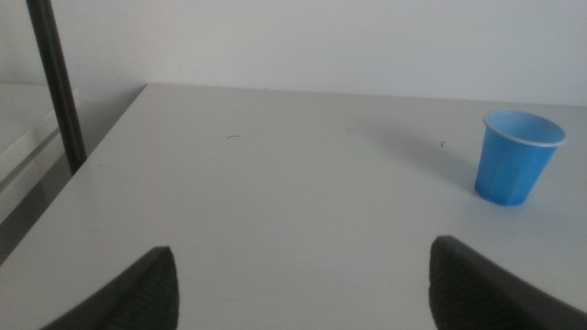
Prompt: If I tell the robot to shift its gripper rightward in the camera frame, will that help it reach the cup?
Response: Yes

Prompt: To extend this photo's scene beyond the gripper, continuing away from the cup, should I add canvas on the right or left edge?
Response: Left

